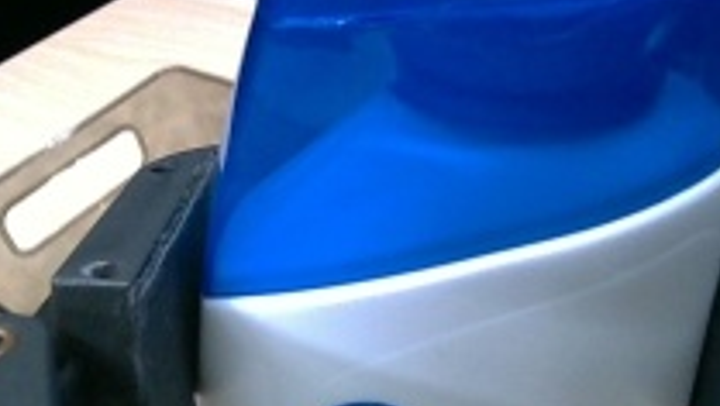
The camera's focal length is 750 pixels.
(1) Give me the depth of the point at (384, 376). Tell me briefly.
Solution: Approximately 74 mm.
(2) Check: the point at (580, 201) nearer than 30 mm to camera? (yes/no)
Solution: no
(3) Find the distance between the bottle at (487, 77) and the camera. Tell me briefly.
Solution: Its depth is about 64 mm.
(4) Estimate the camera's range to the point at (718, 36). Tell me briefly.
Solution: 65 mm from the camera.
